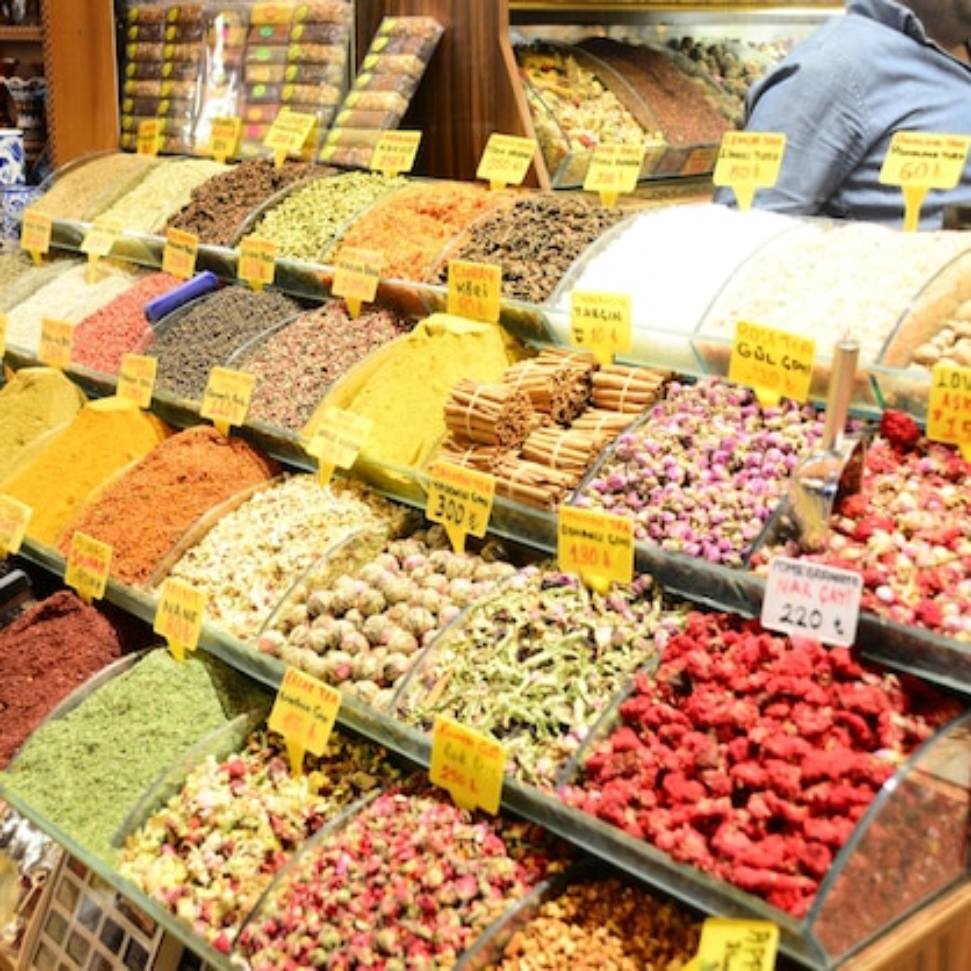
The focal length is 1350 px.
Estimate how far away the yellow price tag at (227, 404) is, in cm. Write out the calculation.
Edge pixels: (235, 369), (218, 430)
Actual size ≈ 11.6 cm
Size in the image = √((235 − 218)² + (430 − 369)²) = 63 px
Distance from the camera = focal length × actual size / size in the image = 1350 × 11.6 / 63 = 248.6 cm
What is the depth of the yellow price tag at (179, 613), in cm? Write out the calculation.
Edge pixels: (185, 581), (173, 656)
Actual size ≈ 12.2 cm
Size in the image = √((185 − 173)² + (656 − 581)²) = 76 px
Distance from the camera = focal length × actual size / size in the image = 1350 × 12.2 / 76 = 216.7 cm
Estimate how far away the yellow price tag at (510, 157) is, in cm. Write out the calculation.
Edge pixels: (516, 135), (496, 188)
Actual size ≈ 11.7 cm
Size in the image = √((516 − 496)² + (188 − 135)²) = 57 px
Distance from the camera = focal length × actual size / size in the image = 1350 × 11.7 / 57 = 277.1 cm
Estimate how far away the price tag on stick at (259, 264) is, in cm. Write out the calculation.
Edge pixels: (257, 239), (257, 290)
Actual size ≈ 10.5 cm
Size in the image = 290 − 239 = 51 px
Distance from the camera = focal length × actual size / size in the image = 1350 × 10.5 / 51 = 277.9 cm
